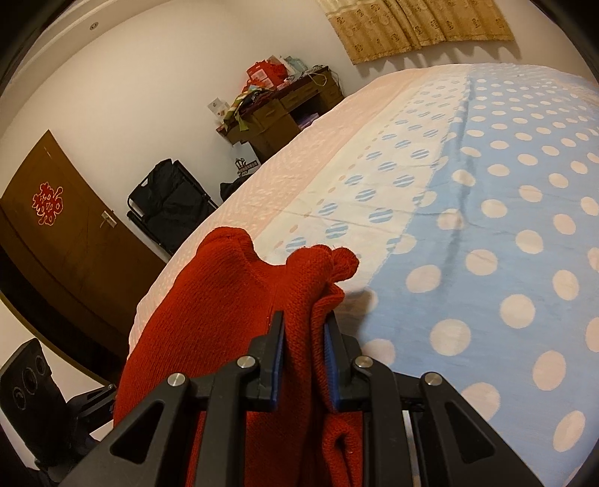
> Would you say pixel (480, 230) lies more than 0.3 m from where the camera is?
no
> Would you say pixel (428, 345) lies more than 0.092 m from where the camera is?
yes
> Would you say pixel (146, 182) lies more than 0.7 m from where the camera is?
yes
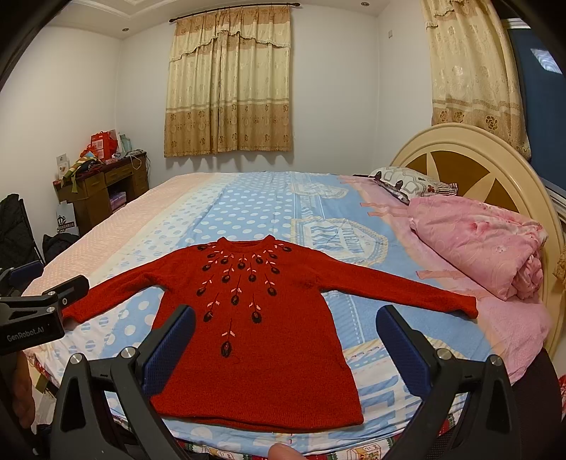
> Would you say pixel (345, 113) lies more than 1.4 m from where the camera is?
yes
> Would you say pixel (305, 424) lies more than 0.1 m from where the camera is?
yes
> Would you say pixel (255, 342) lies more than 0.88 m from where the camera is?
no
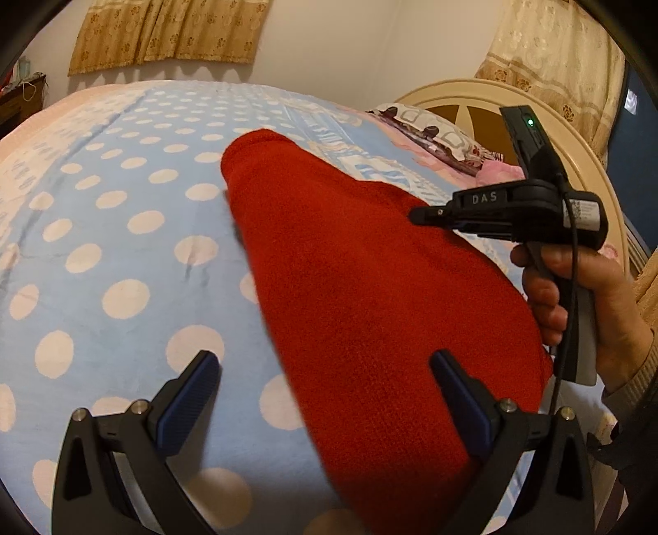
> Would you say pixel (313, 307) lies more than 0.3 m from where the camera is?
no
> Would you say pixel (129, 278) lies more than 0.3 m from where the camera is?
no
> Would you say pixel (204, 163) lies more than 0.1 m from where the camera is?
yes
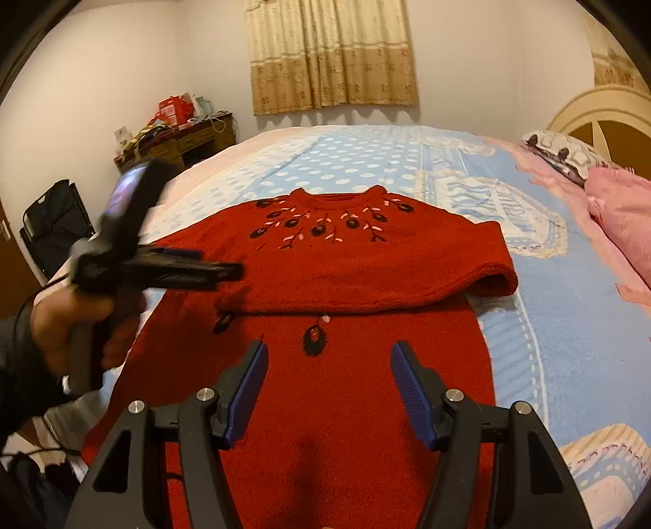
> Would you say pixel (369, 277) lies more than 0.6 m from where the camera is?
no
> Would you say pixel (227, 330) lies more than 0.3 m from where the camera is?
no
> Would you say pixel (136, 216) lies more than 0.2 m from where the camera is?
no
